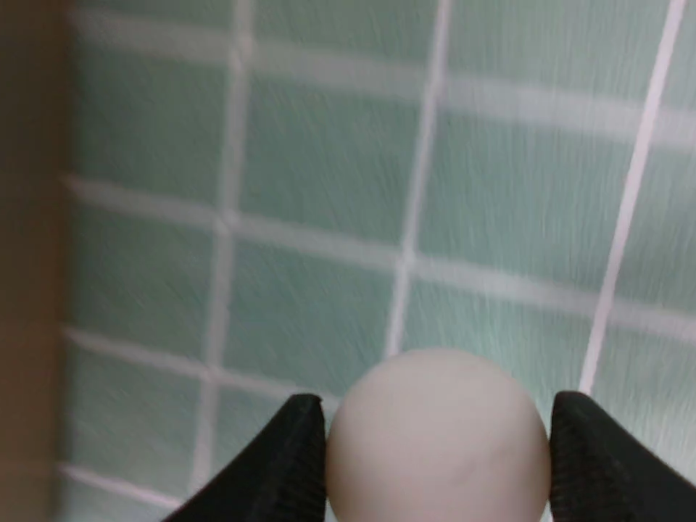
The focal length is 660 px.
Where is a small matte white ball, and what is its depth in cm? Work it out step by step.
Pixel: (437, 446)
Edge pixels: (329, 435), (546, 435)
Size in pixels = 546 - 329 = 217 px
Actual size ≈ 3.4 cm
Depth = focal length × actual size / size in pixels = 660 × 3.4 / 217 = 10.3 cm
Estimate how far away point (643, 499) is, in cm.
8.0
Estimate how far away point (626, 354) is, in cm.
13.9
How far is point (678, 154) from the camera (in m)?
0.128
